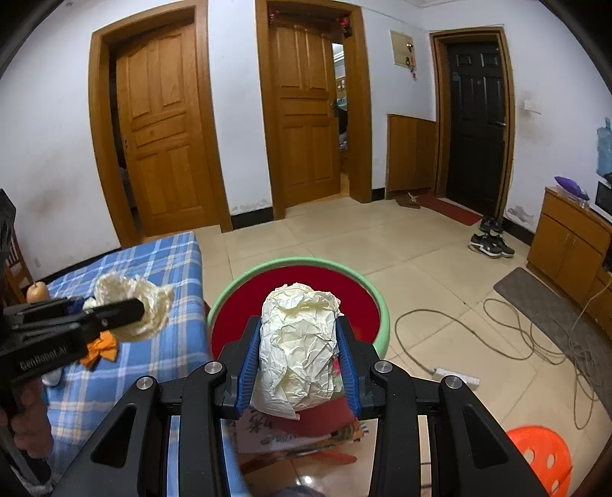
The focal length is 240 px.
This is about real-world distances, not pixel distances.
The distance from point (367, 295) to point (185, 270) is 0.29 m.
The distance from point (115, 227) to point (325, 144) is 2.06 m.
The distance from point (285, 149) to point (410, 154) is 1.28 m.
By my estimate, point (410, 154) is 2.07 m from the camera.
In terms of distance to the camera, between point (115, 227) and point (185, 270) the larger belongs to point (115, 227).
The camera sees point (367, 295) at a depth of 0.32 m.
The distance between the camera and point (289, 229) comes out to 1.79 m.
